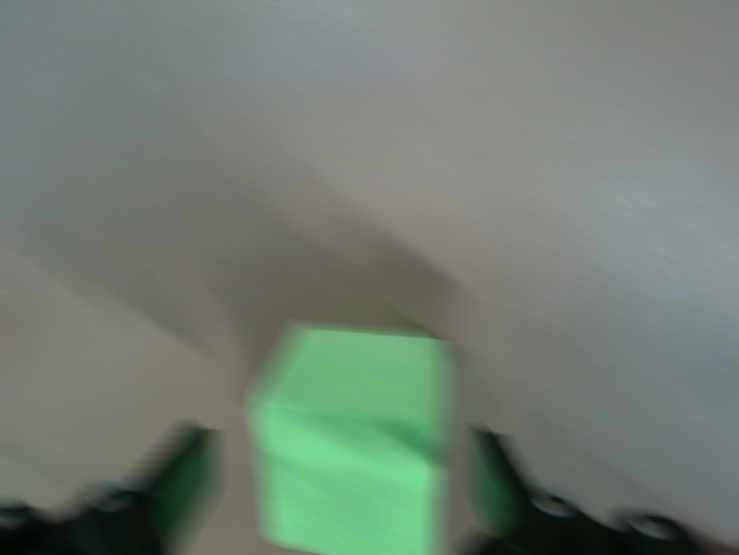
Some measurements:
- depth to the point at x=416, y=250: 7 in
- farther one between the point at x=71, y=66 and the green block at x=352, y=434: the point at x=71, y=66
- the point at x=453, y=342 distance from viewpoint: 7 in
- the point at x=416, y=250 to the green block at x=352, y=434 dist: 3 in
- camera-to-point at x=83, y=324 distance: 8 in
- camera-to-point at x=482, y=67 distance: 6 in
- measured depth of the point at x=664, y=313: 7 in
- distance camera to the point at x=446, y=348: 7 in
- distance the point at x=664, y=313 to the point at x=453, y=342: 3 in
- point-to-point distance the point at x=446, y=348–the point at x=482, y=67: 4 in
